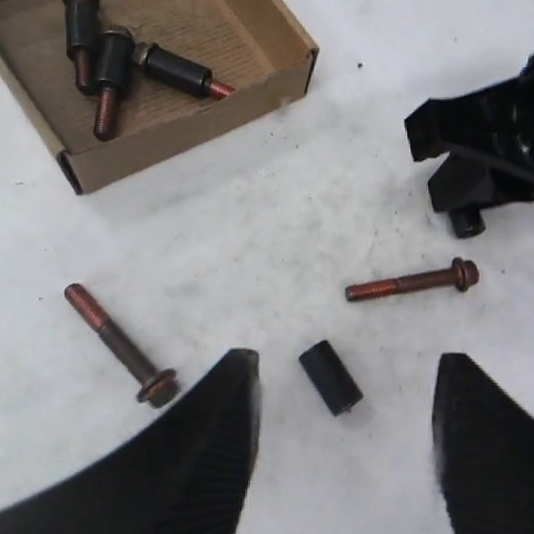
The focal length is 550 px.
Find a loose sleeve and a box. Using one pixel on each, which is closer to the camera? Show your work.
Loose sleeve: at (332, 379), depth ≈ 26.5 cm
Box: at (186, 124), depth ≈ 29.7 cm
Compare the depths: 26.5 < 29.7
Answer: loose sleeve
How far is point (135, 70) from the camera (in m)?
0.34
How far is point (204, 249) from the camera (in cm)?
29.8
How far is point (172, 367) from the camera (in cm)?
26.9
